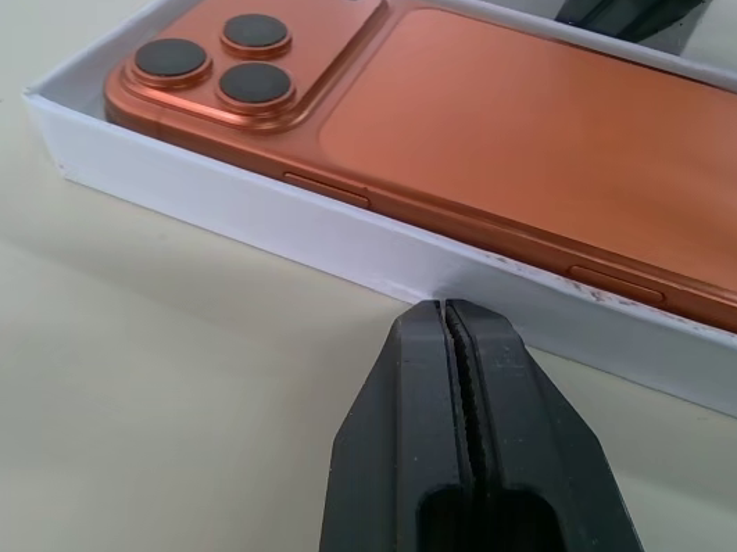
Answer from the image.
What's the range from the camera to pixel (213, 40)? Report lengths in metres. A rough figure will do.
It's about 0.12 m away.
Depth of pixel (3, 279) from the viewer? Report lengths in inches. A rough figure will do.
Close to 4 in.
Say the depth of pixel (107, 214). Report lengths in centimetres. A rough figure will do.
Estimated at 12 cm.
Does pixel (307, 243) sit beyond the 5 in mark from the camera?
no
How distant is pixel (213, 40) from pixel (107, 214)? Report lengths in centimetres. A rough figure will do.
Looks like 4 cm.
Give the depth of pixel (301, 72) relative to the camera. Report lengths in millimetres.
Its depth is about 115 mm.
